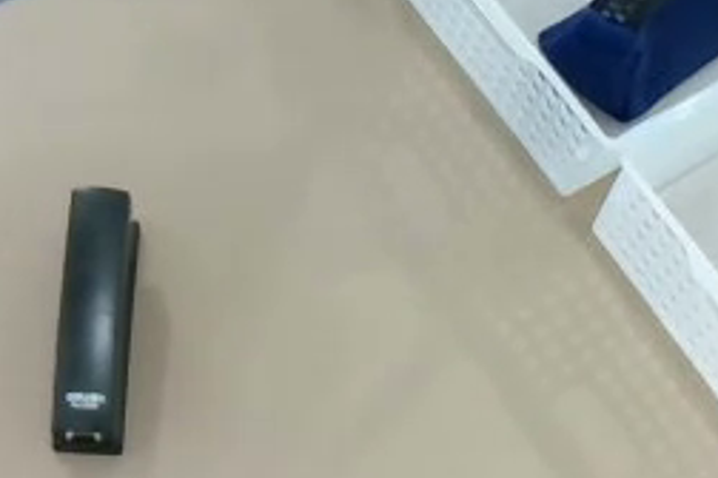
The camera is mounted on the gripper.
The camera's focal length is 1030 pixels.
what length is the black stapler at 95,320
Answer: ~11.8 centimetres
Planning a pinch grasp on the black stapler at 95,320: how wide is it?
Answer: ~3.3 centimetres
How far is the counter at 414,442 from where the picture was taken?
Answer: ~48.7 centimetres
